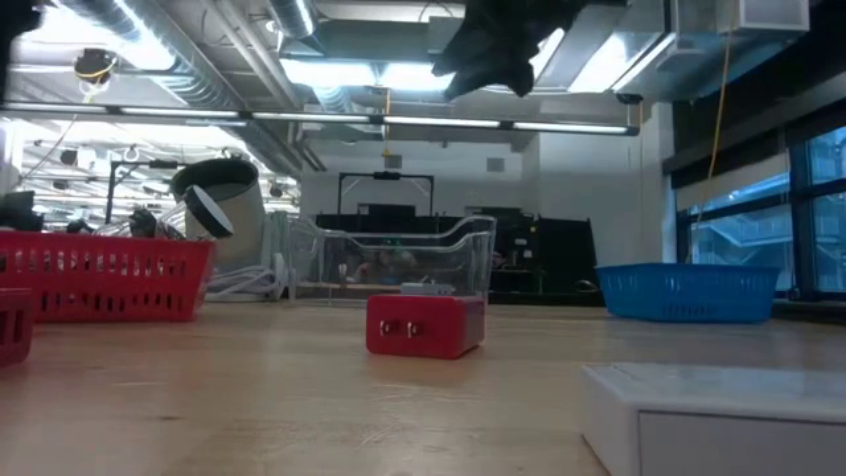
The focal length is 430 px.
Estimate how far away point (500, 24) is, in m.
0.378
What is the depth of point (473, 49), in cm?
40.3
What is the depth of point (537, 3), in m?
0.404
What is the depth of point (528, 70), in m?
0.482
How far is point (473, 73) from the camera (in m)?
0.469
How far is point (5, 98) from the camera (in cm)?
26.3
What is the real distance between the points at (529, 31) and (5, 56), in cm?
38.0
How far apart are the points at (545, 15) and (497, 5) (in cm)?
5.9
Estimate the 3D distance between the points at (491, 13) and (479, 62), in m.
0.090
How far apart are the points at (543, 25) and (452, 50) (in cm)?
9.1
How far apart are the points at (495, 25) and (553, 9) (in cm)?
7.2
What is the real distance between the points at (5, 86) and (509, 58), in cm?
41.6
